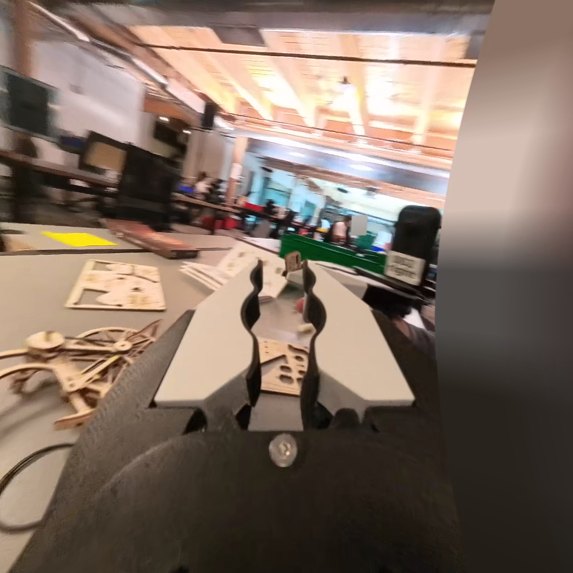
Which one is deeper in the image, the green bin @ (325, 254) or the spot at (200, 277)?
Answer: Probably the green bin @ (325, 254).
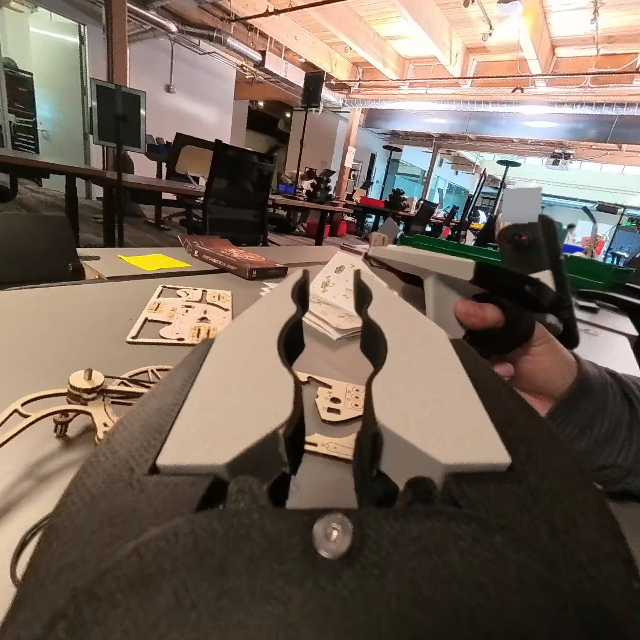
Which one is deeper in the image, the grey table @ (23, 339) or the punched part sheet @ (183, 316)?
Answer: Probably the punched part sheet.
